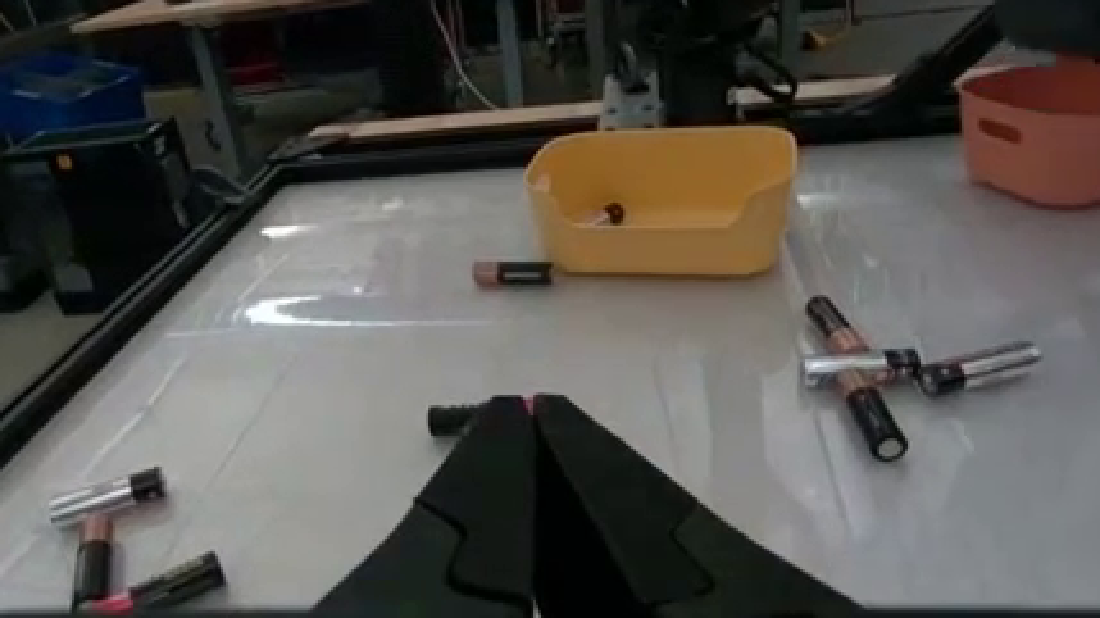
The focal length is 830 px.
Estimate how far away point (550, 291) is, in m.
0.498
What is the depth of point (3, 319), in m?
2.597
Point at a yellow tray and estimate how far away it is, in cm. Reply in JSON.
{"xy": [701, 180], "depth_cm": 54.0}
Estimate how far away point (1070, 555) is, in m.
0.277
